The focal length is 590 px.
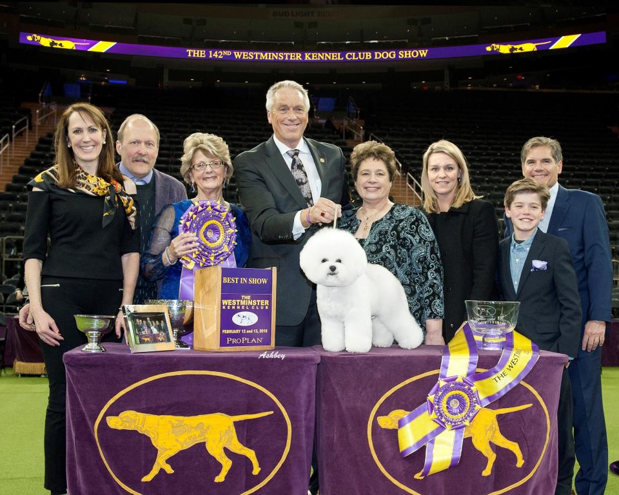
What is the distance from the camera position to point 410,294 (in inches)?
89.1

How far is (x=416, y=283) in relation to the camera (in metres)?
2.27

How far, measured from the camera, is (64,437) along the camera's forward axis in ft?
6.91

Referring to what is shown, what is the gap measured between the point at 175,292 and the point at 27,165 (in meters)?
11.2

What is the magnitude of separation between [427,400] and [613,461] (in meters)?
1.97

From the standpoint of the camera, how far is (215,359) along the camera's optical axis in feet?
5.98

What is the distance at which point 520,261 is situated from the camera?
2.41 m

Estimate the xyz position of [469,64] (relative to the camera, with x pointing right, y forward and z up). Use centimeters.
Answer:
(536, 1970, 612)

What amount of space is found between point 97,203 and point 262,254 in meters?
0.66

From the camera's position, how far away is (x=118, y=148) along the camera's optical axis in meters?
2.70

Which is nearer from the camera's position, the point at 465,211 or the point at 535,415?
the point at 535,415

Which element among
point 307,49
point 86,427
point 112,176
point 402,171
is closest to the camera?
point 86,427

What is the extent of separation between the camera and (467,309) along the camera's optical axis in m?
2.02

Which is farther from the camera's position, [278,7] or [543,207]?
[278,7]

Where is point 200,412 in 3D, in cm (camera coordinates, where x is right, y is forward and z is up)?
(-34, 182, -51)

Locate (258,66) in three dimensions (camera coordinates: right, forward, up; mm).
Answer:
(-1695, 19719, 6057)

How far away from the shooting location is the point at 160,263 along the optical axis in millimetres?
2406

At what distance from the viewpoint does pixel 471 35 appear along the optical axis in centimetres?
1903

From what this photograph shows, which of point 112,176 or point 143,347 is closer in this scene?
point 143,347

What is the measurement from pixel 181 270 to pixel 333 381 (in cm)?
89

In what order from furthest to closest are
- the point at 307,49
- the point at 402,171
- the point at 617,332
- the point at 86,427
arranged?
1. the point at 307,49
2. the point at 402,171
3. the point at 617,332
4. the point at 86,427

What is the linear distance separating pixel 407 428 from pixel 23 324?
1479 mm

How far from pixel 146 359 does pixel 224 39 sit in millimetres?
19339
